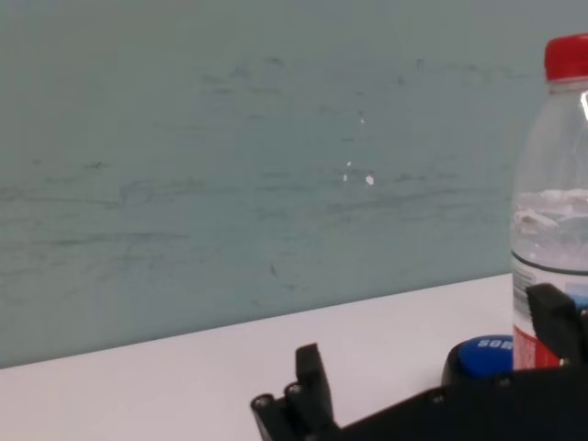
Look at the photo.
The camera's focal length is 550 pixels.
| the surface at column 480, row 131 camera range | 22 inches |
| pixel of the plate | Not in this picture |
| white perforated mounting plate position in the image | White perforated mounting plate not found |
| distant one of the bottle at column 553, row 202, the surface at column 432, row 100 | The surface at column 432, row 100 |
